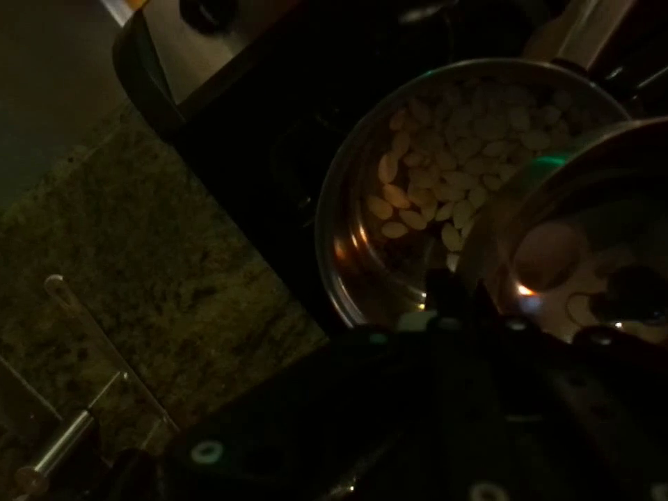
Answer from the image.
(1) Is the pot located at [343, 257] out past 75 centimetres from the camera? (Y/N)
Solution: N
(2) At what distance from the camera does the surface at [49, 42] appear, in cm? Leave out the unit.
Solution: 41.1
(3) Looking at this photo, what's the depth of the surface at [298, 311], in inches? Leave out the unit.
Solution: 18.5
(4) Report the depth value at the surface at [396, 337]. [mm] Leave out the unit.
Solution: 123
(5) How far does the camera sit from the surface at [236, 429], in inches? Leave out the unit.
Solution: 3.6
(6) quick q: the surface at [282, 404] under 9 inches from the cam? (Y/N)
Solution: Y
